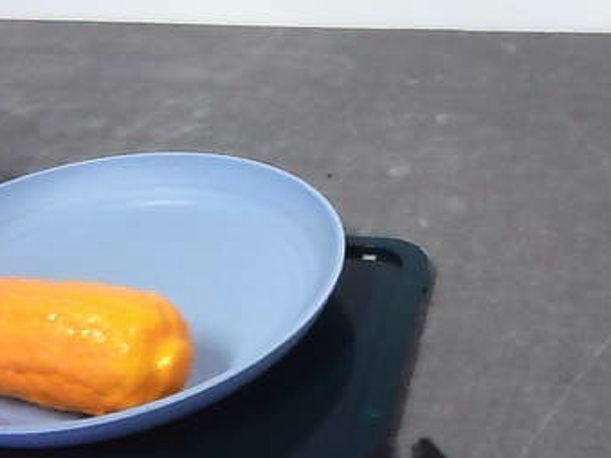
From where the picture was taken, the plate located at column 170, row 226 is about 41.6 centimeters away.
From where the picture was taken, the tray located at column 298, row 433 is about 29.2 centimeters away.
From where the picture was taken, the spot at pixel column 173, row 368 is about 28.9 centimeters away.
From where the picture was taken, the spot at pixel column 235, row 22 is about 76.3 centimeters away.
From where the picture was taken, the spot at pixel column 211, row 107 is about 59.4 centimeters away.
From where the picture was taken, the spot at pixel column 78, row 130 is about 57.4 centimeters away.
